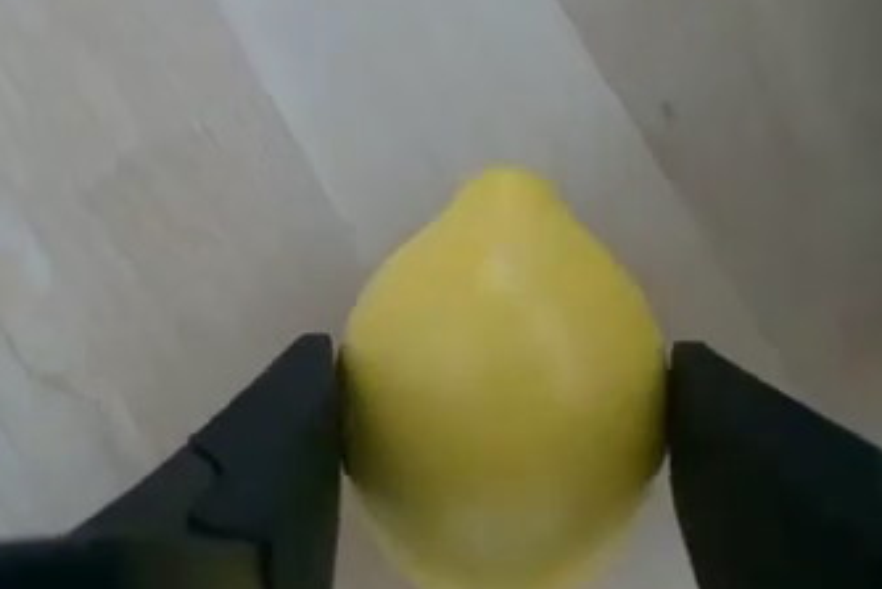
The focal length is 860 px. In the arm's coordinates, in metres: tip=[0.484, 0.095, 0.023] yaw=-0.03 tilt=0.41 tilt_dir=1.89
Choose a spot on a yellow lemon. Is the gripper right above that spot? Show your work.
Yellow lemon: at (508, 405)
Where the gripper would land: (527, 390)
Offset right in the image: about -0.001 m
Offset up in the image: about 0.001 m
Image right, in the arm's axes = (cos(yaw), sin(yaw)) = (cos(-0.03), sin(-0.03)) = (1.000, -0.030)
Image up, in the arm's axes = (-sin(yaw), cos(yaw)) = (0.030, 1.000)
Move = offset right * image right + offset up * image up = -0.001 * (1.000, -0.030) + 0.001 * (0.030, 1.000) = (-0.001, 0.001) m
Target = tip + move = (0.484, 0.095) + (-0.001, 0.001) = (0.483, 0.096) m
Length of the move = sqrt((-0.001)^2 + 0.001^2) = 0.001 m
Lined up (within 0.02 m)? 0.001 < 0.02, so yes
